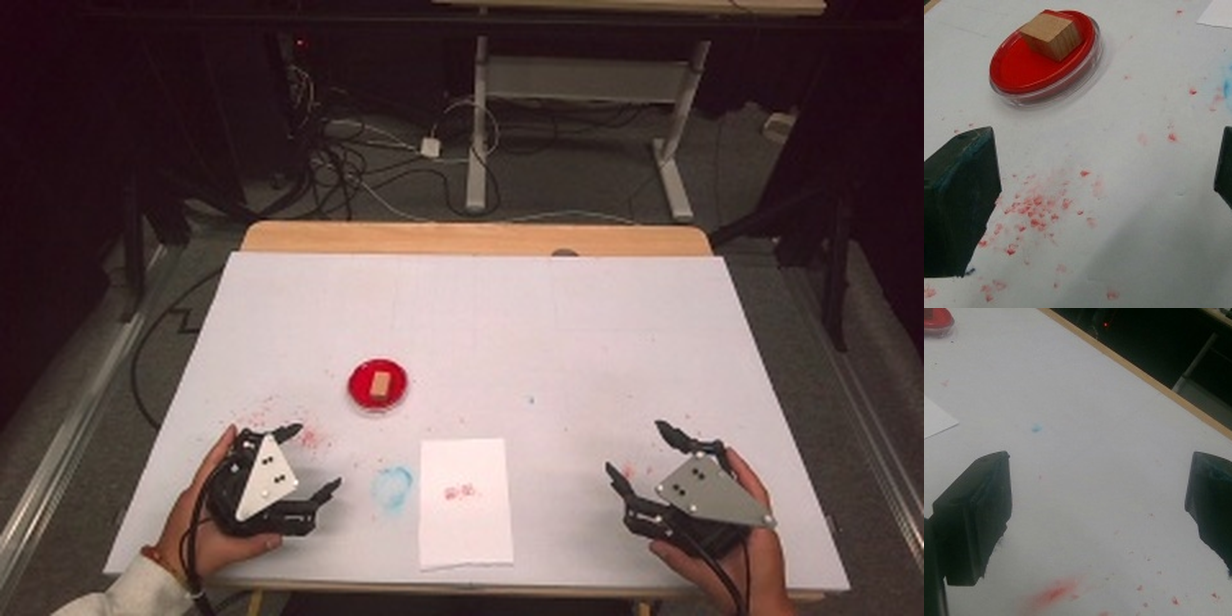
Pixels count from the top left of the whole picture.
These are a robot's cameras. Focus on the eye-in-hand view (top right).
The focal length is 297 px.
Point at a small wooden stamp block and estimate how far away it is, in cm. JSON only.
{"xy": [1050, 34], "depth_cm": 17.0}
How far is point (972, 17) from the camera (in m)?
0.297
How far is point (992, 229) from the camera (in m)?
0.146
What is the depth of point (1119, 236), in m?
0.122
